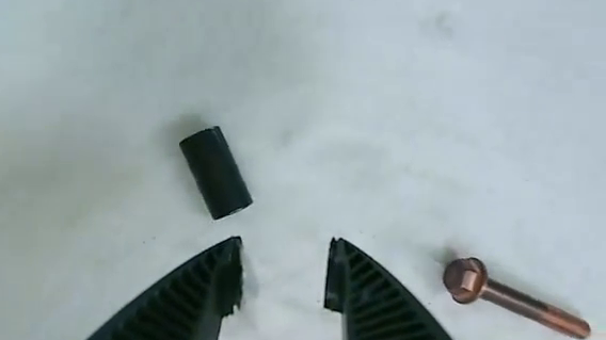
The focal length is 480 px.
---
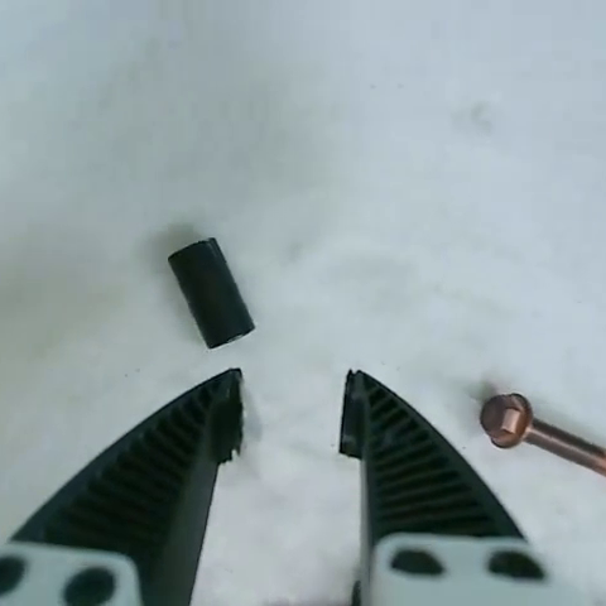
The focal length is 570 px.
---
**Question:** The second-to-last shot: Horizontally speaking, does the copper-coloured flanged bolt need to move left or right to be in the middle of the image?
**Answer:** left

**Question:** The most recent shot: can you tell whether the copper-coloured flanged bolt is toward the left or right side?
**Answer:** right

